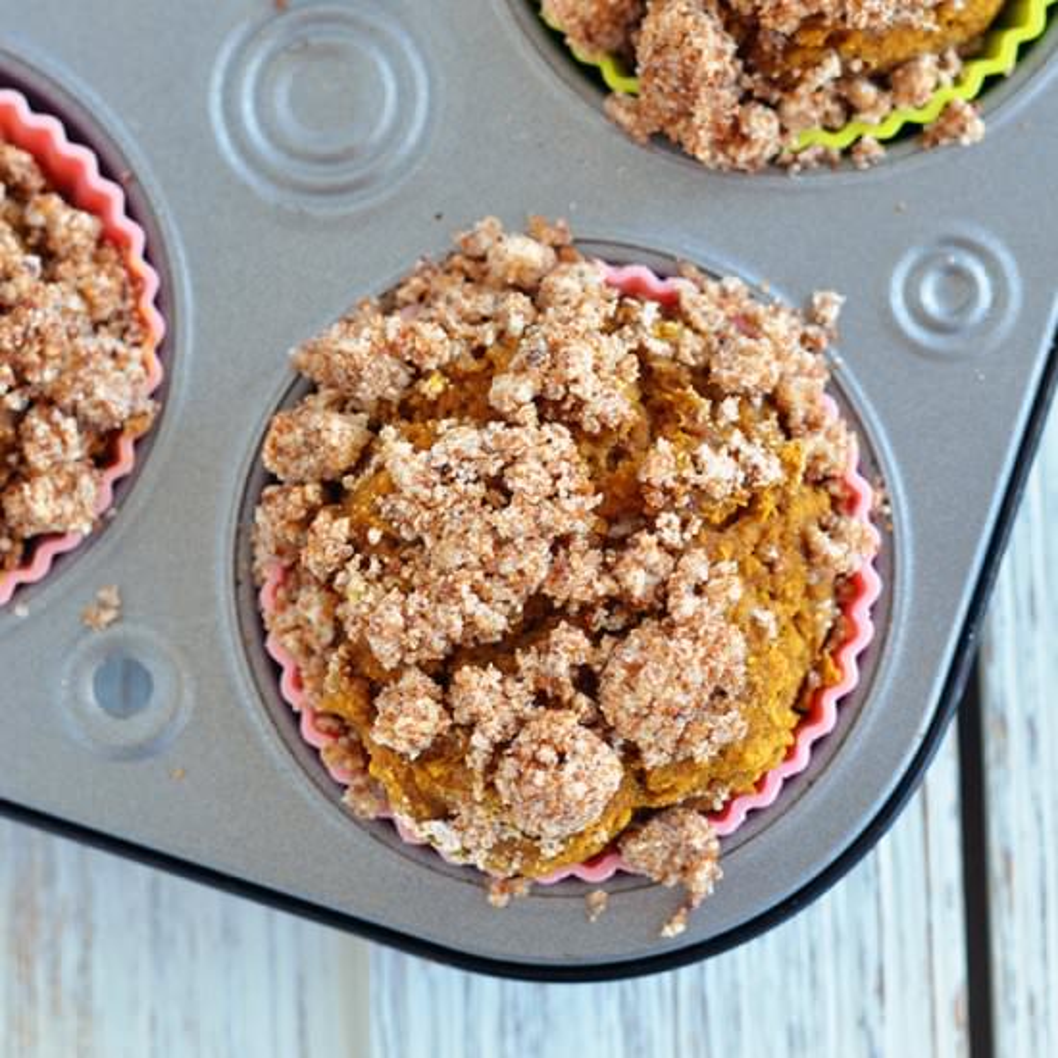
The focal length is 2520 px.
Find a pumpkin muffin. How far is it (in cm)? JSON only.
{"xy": [560, 554], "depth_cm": 26.0}
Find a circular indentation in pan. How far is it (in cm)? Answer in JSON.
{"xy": [558, 889], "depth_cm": 28.1}
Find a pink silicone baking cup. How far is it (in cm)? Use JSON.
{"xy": [814, 712], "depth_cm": 27.4}
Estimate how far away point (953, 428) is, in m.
0.281
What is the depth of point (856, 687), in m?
0.280
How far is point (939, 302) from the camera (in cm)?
28.2
